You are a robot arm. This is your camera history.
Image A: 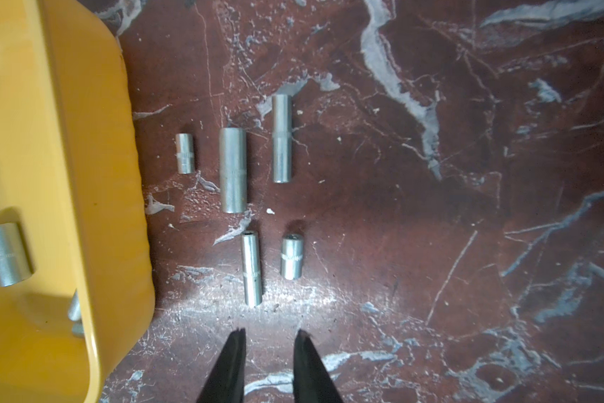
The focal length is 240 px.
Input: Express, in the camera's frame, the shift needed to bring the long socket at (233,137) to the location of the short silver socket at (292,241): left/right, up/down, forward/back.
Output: 3.6 cm to the right / 5.8 cm down / 0.5 cm forward
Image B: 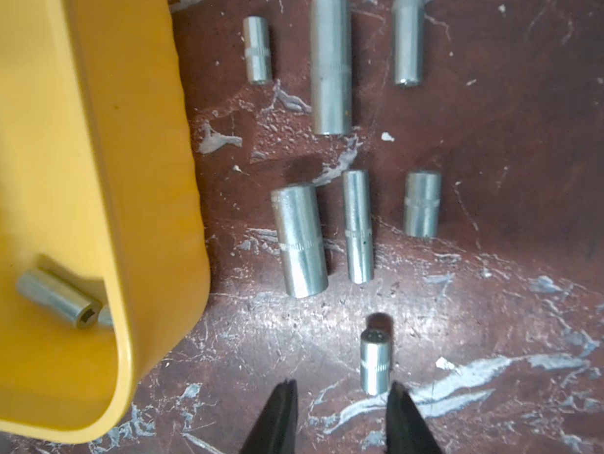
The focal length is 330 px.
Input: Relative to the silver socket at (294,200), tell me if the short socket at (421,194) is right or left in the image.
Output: right
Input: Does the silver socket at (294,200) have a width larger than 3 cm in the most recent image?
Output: no
